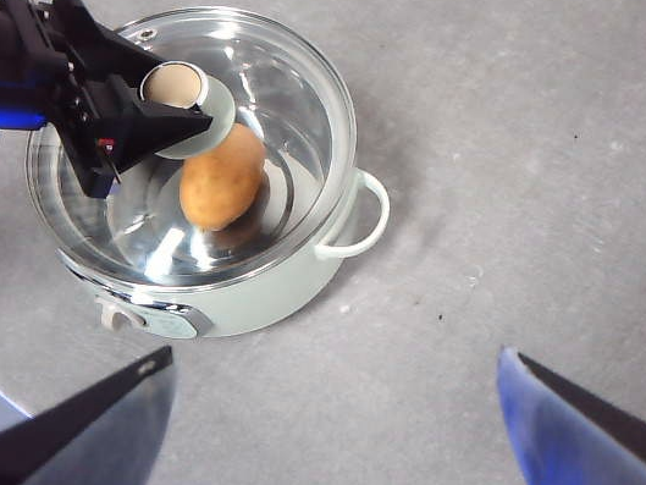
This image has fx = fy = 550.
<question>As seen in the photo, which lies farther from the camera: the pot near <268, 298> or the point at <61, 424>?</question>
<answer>pot near <268, 298></answer>
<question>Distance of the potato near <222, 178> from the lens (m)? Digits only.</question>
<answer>0.429</answer>
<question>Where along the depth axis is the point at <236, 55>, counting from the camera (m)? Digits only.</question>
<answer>0.446</answer>
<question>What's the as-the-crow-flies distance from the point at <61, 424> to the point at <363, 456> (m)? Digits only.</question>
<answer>0.393</answer>
